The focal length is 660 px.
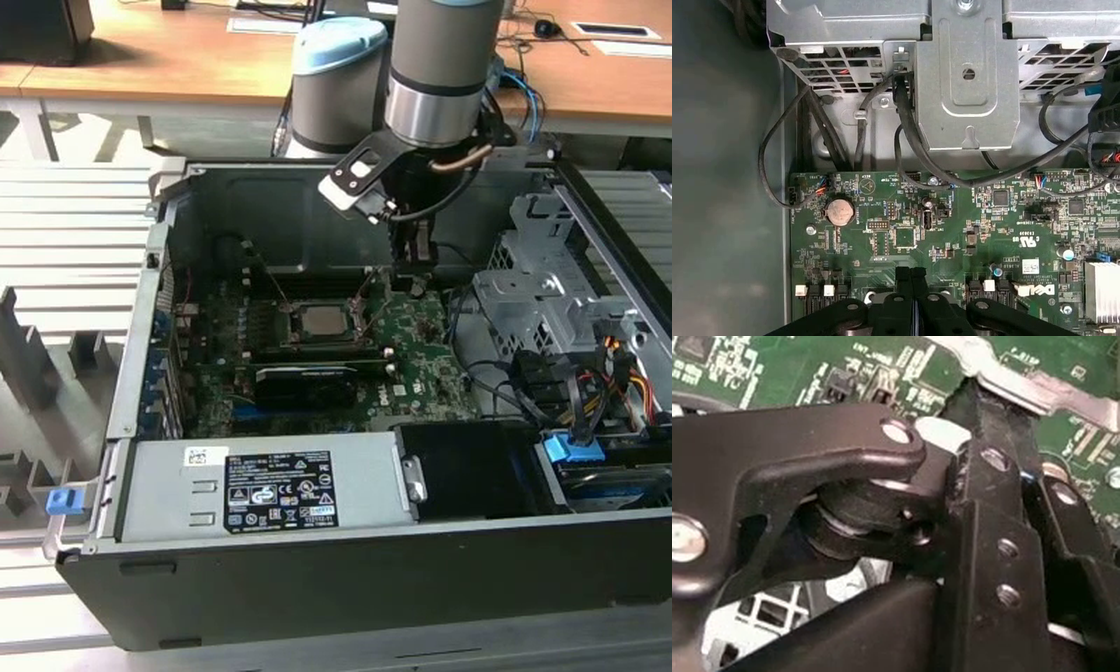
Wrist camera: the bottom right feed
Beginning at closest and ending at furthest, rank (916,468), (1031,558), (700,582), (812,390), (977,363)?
(700,582) → (1031,558) → (916,468) → (977,363) → (812,390)

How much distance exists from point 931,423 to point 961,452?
0.50 inches

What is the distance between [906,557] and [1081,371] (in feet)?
0.389

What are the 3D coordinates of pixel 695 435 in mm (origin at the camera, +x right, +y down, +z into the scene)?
(-27, -9, 89)

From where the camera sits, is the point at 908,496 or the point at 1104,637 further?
the point at 908,496

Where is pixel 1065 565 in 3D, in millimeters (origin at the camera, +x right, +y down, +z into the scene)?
(27, 10, 104)

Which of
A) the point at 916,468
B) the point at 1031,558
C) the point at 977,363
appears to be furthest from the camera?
the point at 977,363

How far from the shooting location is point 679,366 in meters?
0.210

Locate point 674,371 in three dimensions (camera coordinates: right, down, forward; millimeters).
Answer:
(-71, -43, 211)

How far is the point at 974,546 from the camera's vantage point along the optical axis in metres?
0.089

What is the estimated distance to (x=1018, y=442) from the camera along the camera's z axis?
140 millimetres

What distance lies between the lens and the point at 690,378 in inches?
8.36

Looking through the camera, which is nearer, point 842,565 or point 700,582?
point 700,582

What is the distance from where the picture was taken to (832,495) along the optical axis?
0.356ft

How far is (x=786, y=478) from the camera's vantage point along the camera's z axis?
0.093 m

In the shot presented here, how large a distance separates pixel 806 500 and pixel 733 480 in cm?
2.5

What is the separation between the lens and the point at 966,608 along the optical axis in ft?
0.253

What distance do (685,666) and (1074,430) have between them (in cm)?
17.2

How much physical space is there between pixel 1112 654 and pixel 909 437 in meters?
0.053

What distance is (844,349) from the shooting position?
20.4 cm

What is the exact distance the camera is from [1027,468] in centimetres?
13.2

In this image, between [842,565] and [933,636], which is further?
[842,565]
